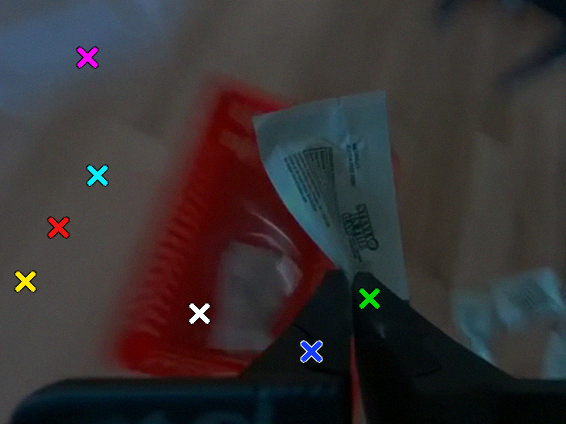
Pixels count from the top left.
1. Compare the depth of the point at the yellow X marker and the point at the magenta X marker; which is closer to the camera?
the point at the yellow X marker
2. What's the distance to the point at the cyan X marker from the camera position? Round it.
24 cm
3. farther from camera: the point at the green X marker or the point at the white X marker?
the point at the white X marker
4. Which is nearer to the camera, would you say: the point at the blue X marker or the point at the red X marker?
the point at the blue X marker
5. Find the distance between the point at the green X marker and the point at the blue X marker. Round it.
3 cm
